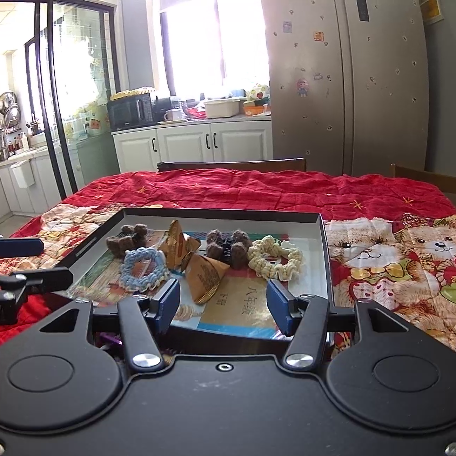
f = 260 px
Does moving the blue scrunchie at [129, 282] a short way to the left in the image take it farther from the cream scrunchie at [267, 246]?
Answer: Yes.
Does nudging the cream scrunchie at [267, 246] toward the right edge of the picture mean closing in on the blue scrunchie at [129, 282] sideways?
Answer: No.
